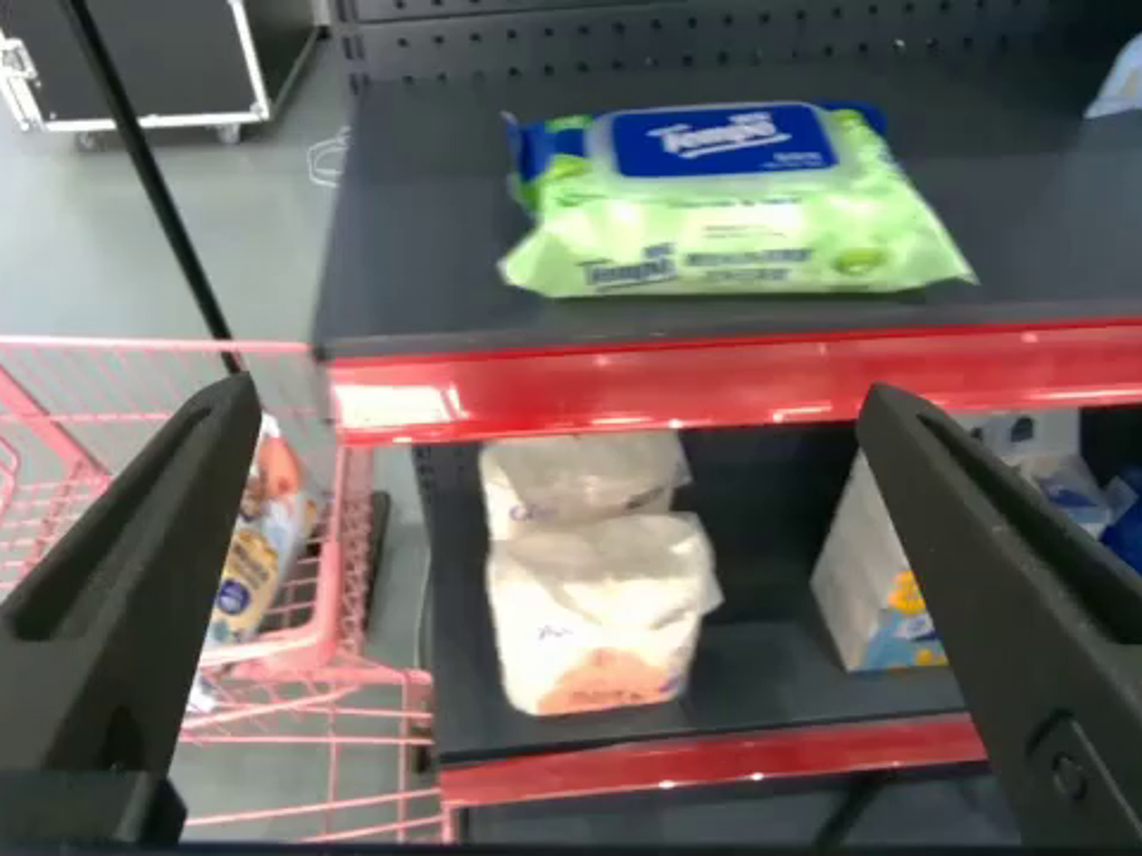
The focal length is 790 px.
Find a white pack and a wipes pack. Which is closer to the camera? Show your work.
White pack: pixel (567, 479), depth ≈ 64.0 cm
Wipes pack: pixel (722, 198), depth ≈ 32.5 cm
Comparison: 32.5 < 64.0
Closer: wipes pack
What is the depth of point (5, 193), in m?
2.36
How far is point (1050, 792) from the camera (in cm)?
8.1
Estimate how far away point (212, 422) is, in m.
0.11
